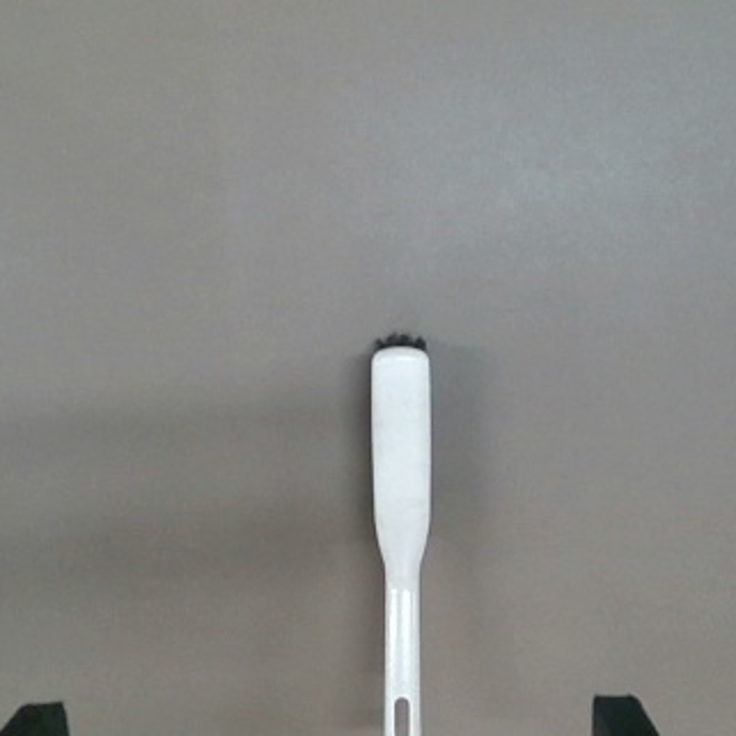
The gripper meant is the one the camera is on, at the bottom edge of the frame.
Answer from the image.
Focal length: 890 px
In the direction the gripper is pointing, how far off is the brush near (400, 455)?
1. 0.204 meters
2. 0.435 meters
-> 2
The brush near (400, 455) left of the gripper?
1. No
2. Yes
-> 1
